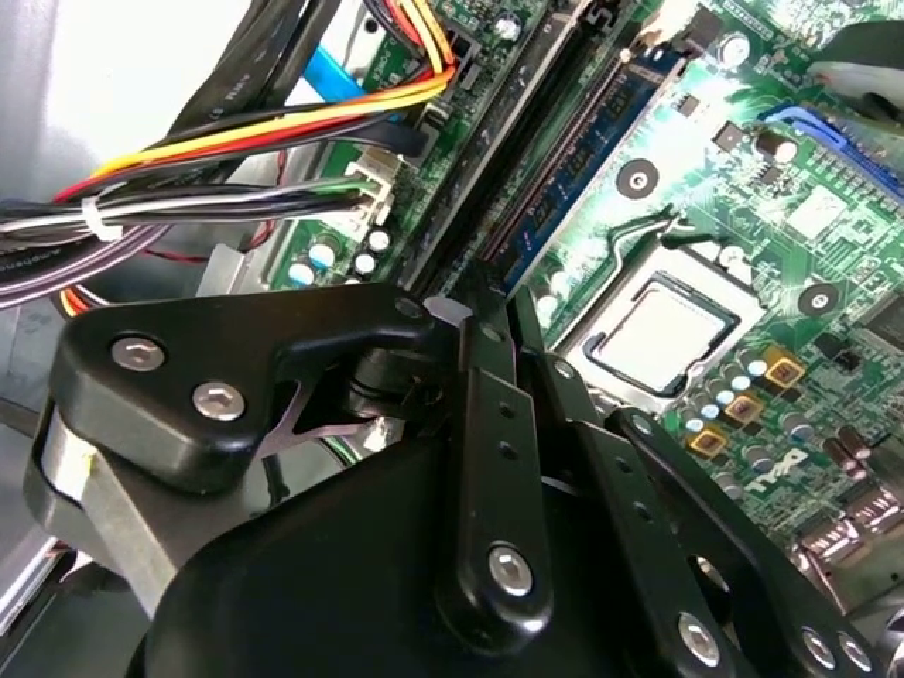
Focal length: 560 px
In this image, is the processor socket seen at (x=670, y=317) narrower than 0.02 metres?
no
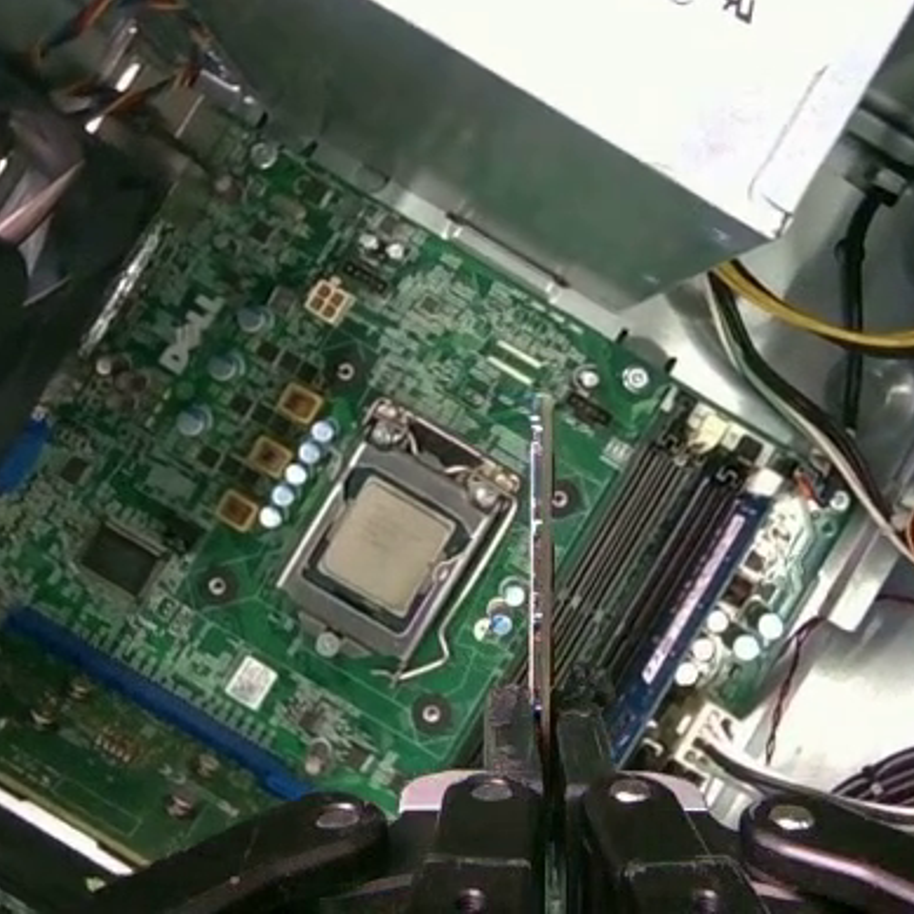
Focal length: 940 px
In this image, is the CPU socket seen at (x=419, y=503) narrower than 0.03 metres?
no
